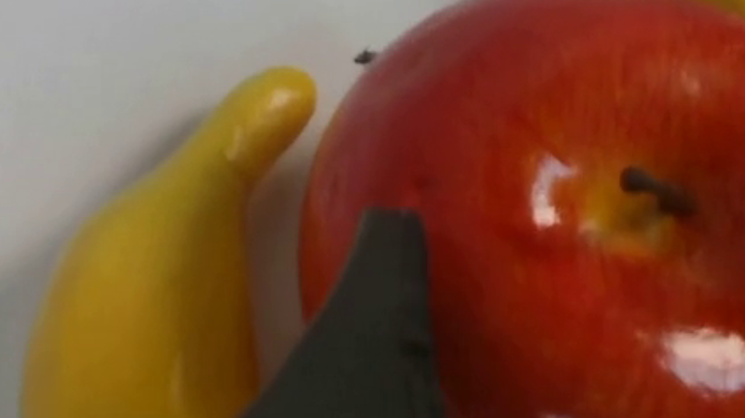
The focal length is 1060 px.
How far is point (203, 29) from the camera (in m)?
0.201
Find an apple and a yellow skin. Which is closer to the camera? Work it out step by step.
Apple: pixel (666, 258), depth ~ 12.3 cm
Yellow skin: pixel (140, 360), depth ~ 14.7 cm
Compare the depths: 12.3 < 14.7
Closer to the camera: apple
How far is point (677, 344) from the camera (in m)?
0.115
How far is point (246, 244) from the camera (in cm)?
17.1
